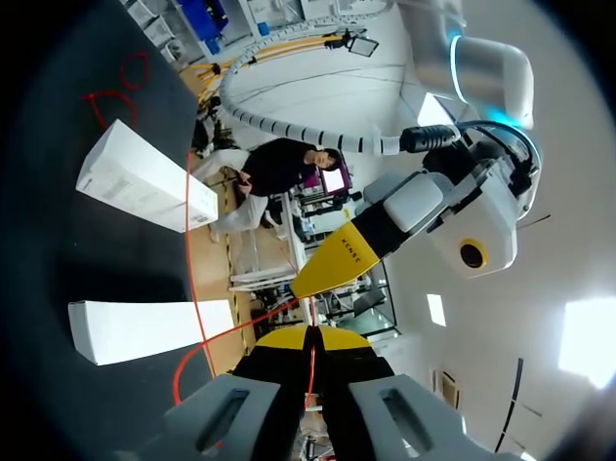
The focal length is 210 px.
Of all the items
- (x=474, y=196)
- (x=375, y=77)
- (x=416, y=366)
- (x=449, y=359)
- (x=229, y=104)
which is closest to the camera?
(x=474, y=196)

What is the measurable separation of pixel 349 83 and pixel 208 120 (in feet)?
6.024

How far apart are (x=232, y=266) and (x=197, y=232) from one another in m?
0.610

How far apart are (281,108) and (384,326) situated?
576.5 cm

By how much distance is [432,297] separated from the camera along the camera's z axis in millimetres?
3047

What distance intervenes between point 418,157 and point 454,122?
3.912ft

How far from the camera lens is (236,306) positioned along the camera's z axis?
1.888 m

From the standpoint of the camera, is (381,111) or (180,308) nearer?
(180,308)

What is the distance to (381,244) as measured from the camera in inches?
3.93

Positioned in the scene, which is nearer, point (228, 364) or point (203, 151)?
point (228, 364)

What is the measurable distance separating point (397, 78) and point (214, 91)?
2387mm

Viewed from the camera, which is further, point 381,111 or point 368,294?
point 381,111

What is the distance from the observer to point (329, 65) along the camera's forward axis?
187.5cm

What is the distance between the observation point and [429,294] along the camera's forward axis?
3.214 metres

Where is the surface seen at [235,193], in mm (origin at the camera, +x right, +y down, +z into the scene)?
(-932, -481, 2518)

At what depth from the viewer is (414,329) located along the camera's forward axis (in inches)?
153.87

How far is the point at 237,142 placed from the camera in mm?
2826

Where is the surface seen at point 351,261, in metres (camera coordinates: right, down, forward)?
(0.022, 0.016, 0.101)

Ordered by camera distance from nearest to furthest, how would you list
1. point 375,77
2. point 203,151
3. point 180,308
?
point 180,308
point 203,151
point 375,77

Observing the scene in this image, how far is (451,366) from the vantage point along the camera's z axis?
222.2 cm

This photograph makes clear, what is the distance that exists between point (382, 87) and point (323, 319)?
3.069 metres

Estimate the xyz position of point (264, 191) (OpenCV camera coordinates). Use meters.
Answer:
(-0.367, -0.327, 1.677)

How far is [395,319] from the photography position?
5158 mm
